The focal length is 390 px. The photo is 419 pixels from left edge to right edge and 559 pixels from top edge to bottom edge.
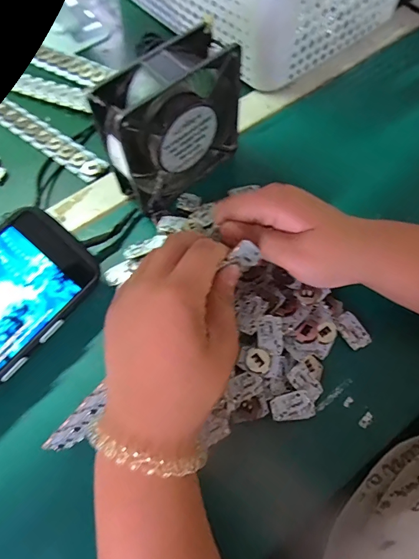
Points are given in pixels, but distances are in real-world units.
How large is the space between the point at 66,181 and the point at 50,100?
0.119 metres

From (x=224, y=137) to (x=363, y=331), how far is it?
0.714 feet

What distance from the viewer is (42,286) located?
30.3 cm

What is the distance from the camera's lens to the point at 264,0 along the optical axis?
0.348 metres

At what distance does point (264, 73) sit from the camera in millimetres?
422

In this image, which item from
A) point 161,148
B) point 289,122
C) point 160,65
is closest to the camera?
point 160,65

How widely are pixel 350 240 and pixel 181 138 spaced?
163 millimetres

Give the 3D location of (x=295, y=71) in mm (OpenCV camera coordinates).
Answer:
(95, -228, 428)

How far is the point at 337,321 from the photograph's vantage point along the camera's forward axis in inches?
12.54

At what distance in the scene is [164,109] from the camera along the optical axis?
0.988 ft

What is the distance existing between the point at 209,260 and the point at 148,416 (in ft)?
0.299

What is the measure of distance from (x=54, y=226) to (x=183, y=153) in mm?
125

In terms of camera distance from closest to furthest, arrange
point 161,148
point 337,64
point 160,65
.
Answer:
point 160,65, point 161,148, point 337,64

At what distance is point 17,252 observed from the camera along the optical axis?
0.979 ft

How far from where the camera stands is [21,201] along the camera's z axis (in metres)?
0.397

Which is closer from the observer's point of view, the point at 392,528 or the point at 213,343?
the point at 213,343

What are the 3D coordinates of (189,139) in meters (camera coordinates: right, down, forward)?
(-0.017, -0.120, 0.332)

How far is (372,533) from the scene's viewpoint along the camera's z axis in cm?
27.6

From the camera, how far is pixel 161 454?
19.6cm

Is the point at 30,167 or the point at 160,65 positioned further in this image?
the point at 30,167

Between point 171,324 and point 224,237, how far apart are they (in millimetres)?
78

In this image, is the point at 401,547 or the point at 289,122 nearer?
the point at 401,547

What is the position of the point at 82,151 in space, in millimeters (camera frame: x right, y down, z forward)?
(-135, -136, 415)
